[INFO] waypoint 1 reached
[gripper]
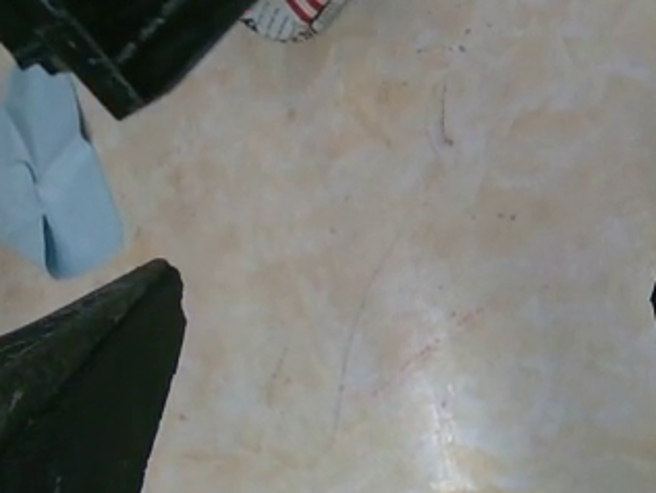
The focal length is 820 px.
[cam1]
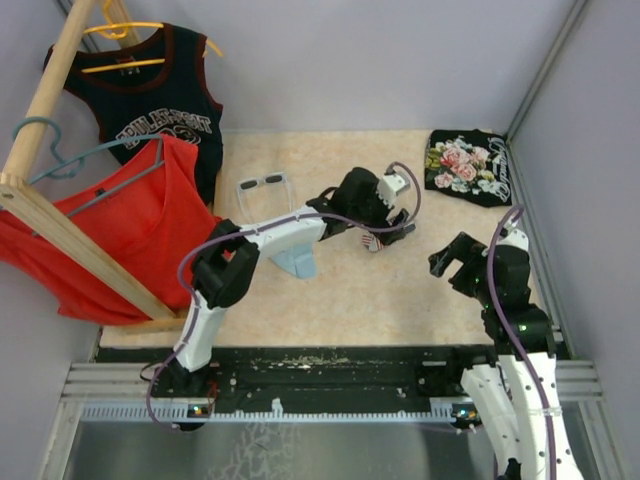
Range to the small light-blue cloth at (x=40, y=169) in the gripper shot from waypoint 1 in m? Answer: 0.507 m
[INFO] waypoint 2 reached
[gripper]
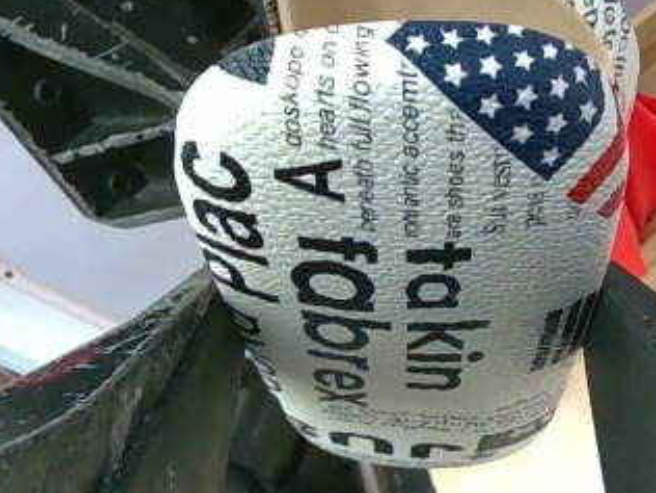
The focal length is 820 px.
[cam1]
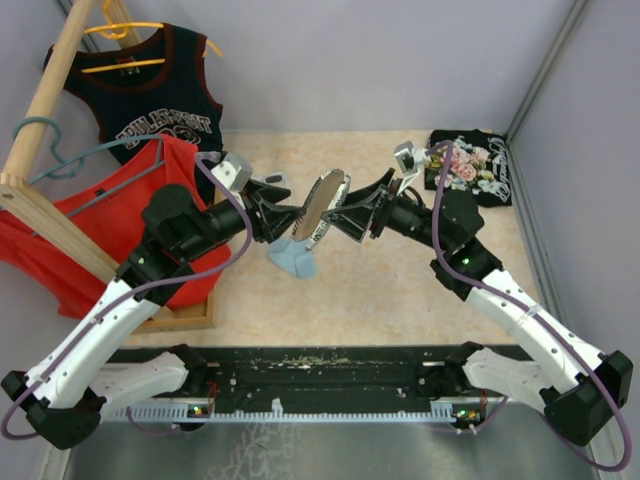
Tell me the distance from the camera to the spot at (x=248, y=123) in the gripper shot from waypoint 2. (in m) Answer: 0.093 m
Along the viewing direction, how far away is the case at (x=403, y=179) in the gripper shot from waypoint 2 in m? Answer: 0.095 m
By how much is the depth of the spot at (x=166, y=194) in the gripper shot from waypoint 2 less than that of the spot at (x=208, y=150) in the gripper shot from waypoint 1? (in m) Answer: 0.212 m
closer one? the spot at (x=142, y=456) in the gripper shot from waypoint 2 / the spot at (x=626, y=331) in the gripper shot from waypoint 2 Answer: The spot at (x=142, y=456) in the gripper shot from waypoint 2
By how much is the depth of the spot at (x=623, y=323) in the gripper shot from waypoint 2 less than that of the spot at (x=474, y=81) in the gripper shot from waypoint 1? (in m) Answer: 0.224 m
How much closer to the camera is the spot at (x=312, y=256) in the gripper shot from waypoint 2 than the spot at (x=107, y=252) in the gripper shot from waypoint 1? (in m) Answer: 0.373 m
